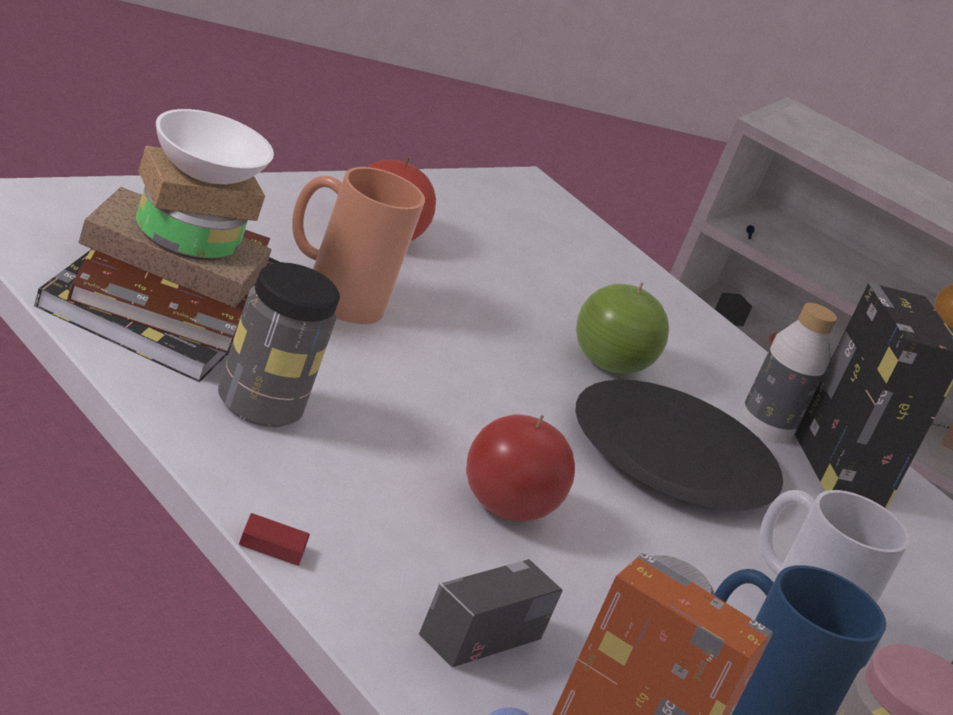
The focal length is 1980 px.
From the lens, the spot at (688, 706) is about 1.1 meters away.
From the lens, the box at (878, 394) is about 1.6 meters away.
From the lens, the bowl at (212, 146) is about 1.6 meters away.
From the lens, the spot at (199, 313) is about 1.5 meters away.
